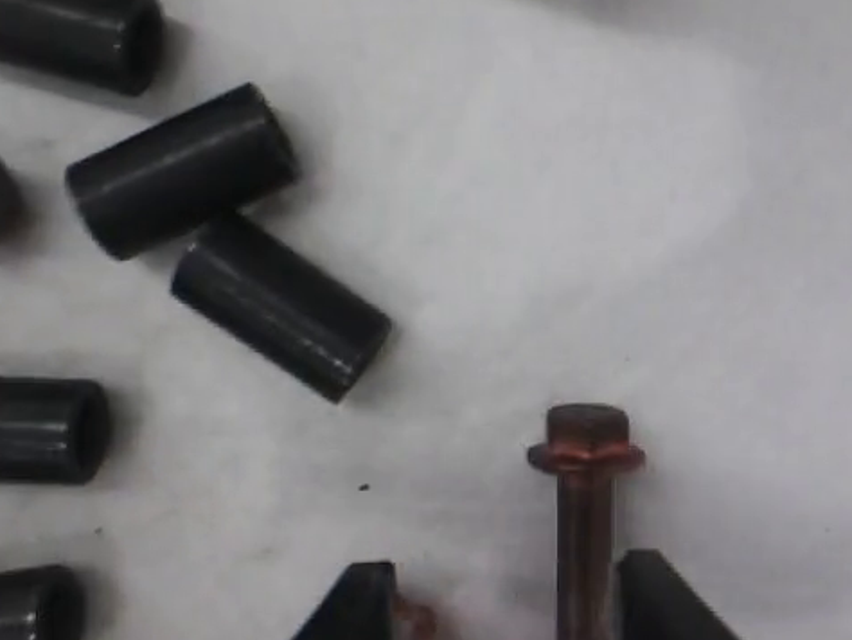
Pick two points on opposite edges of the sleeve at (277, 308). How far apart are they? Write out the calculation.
Physical span ≈ 1.7 cm
Edges: (252, 347), (310, 260)
Span in the image = √((310 - 252)² + (347 - 260)²) = 105 px
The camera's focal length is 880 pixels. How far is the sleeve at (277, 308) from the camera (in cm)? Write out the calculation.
Depth = focal length · physical span / span in the image = 880 · 1.7 / 105 = 14.2 cm
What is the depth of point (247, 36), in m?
0.141
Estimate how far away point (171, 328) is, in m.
0.146
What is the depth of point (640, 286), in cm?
15.0
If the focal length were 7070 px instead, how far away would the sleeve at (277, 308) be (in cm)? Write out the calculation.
Depth = focal length · physical span / span in the image = 7070 · 1.7 / 105 = 114.5 cm
